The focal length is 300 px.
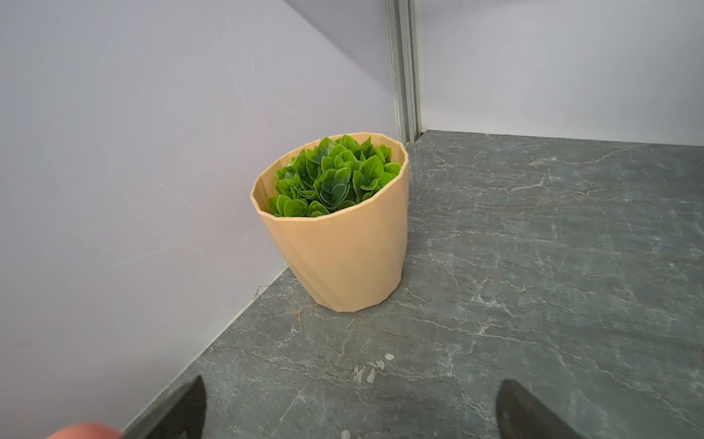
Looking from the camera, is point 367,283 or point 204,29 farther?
point 204,29

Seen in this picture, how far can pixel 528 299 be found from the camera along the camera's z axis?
0.263 metres

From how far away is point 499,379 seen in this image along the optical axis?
0.218 m

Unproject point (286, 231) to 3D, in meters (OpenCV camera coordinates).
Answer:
(-0.048, 0.009, 0.218)

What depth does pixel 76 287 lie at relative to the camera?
0.794 ft

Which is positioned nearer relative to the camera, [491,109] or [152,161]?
[152,161]

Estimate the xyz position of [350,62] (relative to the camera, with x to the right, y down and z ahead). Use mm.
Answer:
(-3, -218, 454)

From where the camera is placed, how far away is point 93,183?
0.790 feet

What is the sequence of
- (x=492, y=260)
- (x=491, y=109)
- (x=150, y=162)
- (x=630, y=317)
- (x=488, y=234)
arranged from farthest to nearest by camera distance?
1. (x=491, y=109)
2. (x=488, y=234)
3. (x=492, y=260)
4. (x=150, y=162)
5. (x=630, y=317)

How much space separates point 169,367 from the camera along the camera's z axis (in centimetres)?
31.2

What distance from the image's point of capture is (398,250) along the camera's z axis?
0.872 ft

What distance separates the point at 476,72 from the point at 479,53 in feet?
0.085

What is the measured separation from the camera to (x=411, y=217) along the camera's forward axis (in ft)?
1.266

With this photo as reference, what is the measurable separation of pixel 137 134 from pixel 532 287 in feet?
1.229

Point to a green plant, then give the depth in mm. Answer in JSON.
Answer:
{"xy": [340, 255], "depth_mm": 228}

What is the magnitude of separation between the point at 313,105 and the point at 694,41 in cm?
44.1

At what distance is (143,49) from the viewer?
0.252 metres

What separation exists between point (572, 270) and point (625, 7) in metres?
0.316
